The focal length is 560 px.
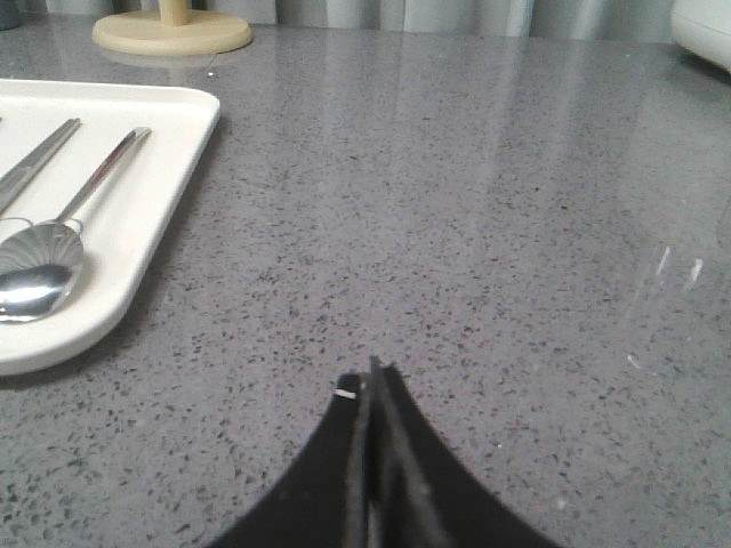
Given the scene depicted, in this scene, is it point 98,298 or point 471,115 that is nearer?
point 98,298

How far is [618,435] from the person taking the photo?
179 millimetres

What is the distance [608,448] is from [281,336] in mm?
114

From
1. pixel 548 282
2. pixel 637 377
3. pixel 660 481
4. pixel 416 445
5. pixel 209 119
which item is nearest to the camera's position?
pixel 416 445

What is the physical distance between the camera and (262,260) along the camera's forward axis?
24.7 cm

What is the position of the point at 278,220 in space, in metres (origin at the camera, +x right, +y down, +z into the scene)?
(-0.041, -0.020, 0.276)

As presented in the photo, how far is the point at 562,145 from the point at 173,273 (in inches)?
10.56

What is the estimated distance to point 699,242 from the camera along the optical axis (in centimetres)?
28.0

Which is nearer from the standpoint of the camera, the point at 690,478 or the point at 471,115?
the point at 690,478

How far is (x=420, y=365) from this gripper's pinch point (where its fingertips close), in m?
0.084

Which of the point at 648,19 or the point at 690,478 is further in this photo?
the point at 648,19

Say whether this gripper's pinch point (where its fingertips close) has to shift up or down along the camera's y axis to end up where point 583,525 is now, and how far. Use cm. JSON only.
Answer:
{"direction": "down", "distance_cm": 3.9}

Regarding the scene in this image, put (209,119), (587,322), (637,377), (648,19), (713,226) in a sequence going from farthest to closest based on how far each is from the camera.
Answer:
(648,19) > (209,119) > (713,226) > (587,322) > (637,377)

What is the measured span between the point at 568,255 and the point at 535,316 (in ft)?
0.177

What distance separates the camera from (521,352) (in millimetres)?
208

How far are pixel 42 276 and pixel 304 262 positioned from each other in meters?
0.101

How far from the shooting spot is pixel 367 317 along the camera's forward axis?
21.9 cm

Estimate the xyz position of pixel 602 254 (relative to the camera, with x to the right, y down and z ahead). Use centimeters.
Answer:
(11.4, -0.3, 26.7)

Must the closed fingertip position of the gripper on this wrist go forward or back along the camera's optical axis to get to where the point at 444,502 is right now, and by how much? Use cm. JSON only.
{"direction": "back", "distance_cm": 4.8}

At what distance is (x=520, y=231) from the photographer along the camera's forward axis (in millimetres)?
280

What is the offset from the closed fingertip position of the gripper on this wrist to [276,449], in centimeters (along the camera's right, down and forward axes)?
(-2.8, 2.4, 5.1)

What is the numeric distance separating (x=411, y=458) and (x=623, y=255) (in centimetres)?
22.3

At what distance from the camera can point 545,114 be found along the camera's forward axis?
42.9cm

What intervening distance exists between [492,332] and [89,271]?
16.5 cm

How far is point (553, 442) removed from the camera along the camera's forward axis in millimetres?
175

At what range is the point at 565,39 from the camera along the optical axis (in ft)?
2.164

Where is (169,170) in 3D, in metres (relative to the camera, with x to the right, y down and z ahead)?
(-0.106, -0.050, 0.312)
